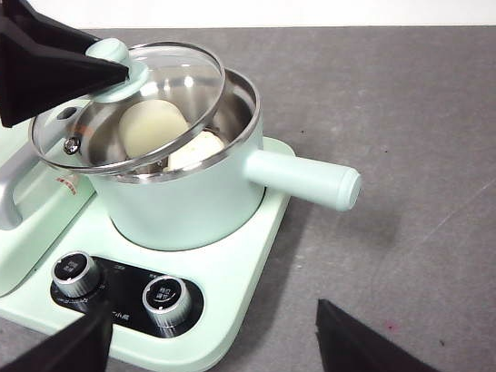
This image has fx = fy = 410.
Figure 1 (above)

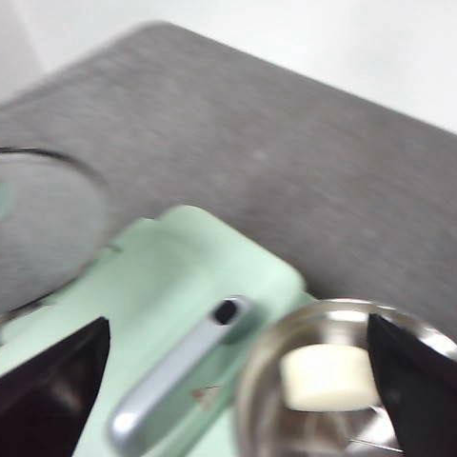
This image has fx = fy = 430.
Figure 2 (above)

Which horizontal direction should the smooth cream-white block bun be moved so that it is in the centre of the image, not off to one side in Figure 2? left
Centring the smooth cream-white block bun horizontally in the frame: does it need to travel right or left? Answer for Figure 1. right
